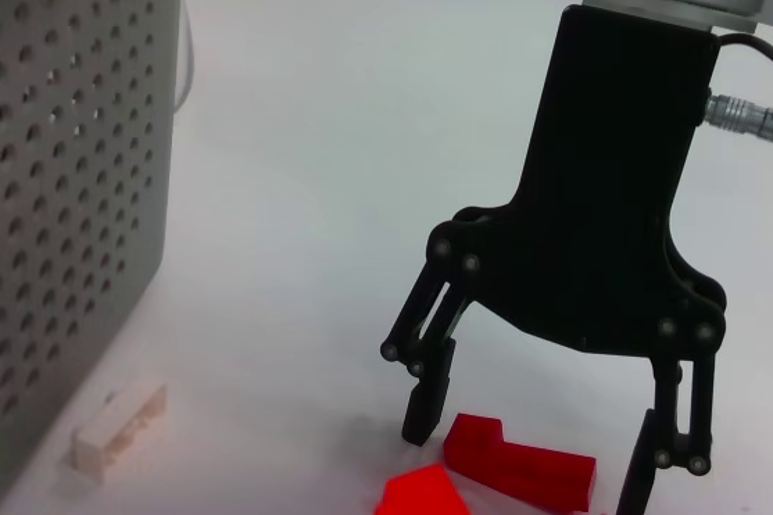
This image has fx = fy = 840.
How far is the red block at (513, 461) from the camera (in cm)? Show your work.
Real size ≈ 4.9 cm
Edges: (448, 435), (591, 493)
Size in pixels = √((591 - 448)² + (493 - 435)²) = 154 px
Depth = focal length · real size / size in pixels = 840 · 4.9 / 154 = 26.7 cm
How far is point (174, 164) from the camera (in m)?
0.40
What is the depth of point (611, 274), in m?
0.23
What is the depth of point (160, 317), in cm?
31.4
